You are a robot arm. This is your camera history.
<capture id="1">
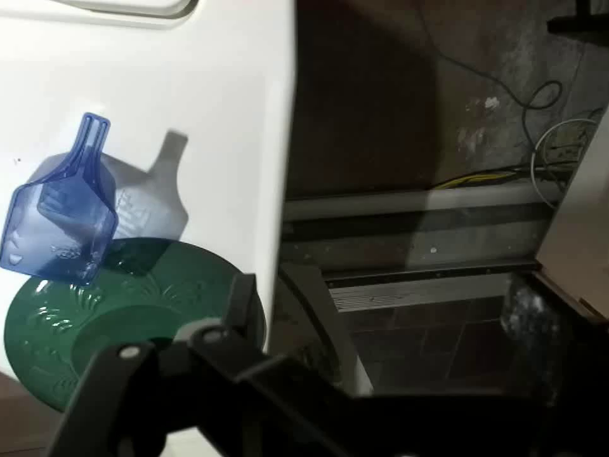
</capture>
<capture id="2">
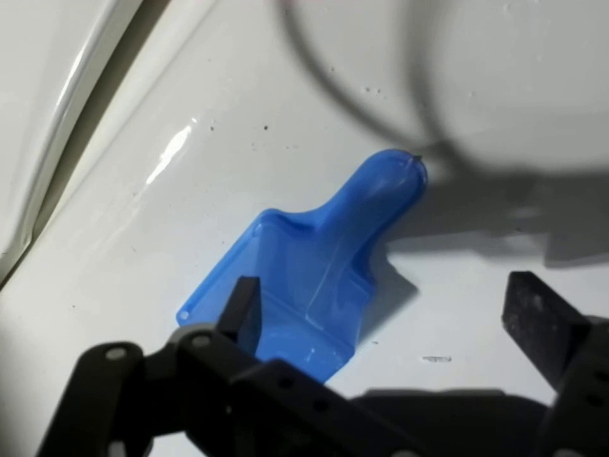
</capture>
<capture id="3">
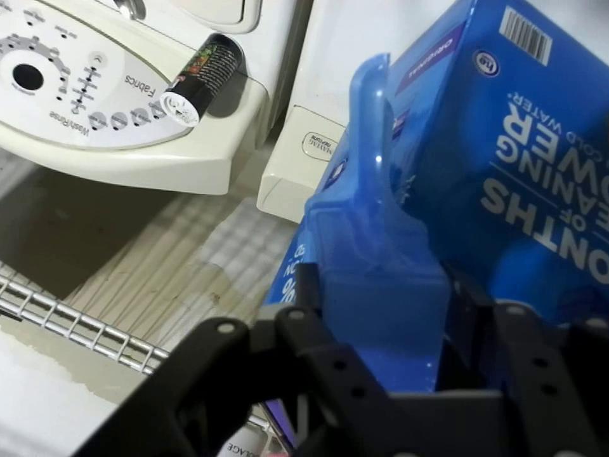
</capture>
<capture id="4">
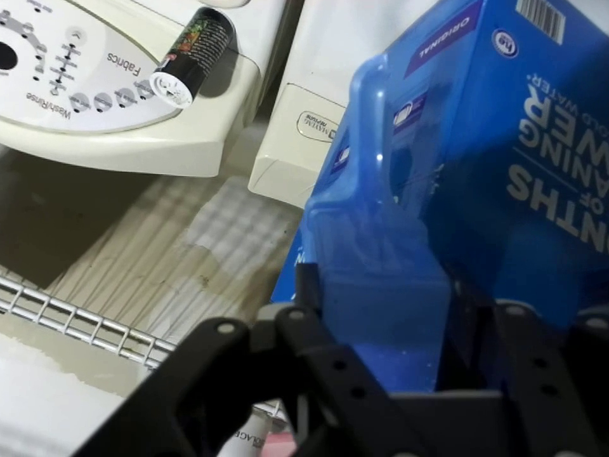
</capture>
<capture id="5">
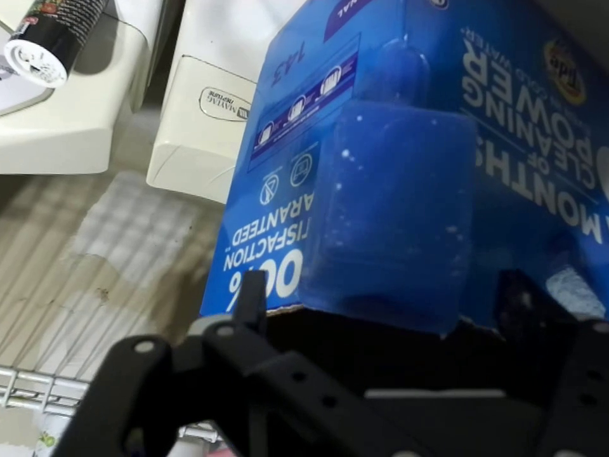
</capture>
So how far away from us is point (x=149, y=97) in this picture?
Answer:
510 millimetres
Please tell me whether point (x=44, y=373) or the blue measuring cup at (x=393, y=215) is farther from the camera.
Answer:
point (x=44, y=373)
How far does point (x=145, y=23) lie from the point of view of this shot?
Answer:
389 millimetres
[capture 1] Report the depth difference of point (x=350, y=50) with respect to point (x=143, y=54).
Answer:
880 millimetres
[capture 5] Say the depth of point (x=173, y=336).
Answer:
650 millimetres
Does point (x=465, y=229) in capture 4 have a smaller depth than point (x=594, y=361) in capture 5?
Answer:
no
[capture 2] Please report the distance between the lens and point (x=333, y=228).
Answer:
182 millimetres
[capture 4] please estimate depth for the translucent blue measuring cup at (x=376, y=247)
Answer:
172 millimetres
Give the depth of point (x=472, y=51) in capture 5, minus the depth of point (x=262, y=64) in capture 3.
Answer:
-219 millimetres
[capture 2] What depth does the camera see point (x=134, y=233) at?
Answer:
198 millimetres
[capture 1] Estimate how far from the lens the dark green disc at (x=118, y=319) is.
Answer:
433 millimetres
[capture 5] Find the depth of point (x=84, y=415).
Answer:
87 millimetres
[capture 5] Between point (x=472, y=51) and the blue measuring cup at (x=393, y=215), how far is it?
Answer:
147 millimetres
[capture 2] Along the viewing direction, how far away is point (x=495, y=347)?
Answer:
216 millimetres
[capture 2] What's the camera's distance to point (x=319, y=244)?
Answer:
182 millimetres
